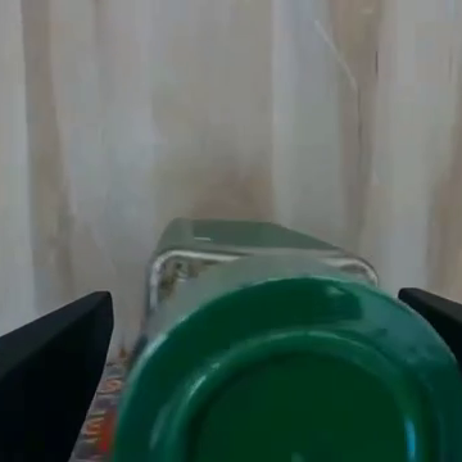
> Compute the distance between the fingertips and the green lid at (293, 377). I need it in centimetres. Roughly is fine.
5 cm.
